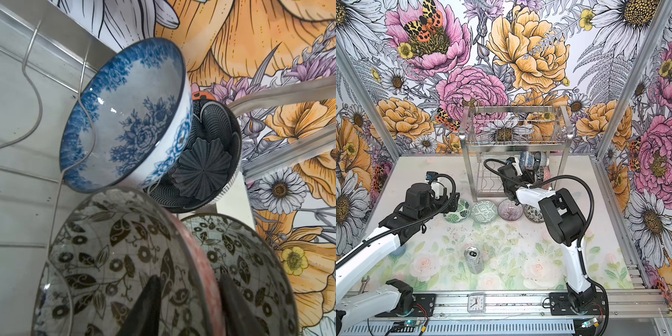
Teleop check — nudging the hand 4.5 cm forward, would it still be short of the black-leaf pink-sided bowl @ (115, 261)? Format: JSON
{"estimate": false}
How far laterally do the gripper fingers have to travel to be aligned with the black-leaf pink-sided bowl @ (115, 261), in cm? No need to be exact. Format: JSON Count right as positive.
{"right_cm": -5}
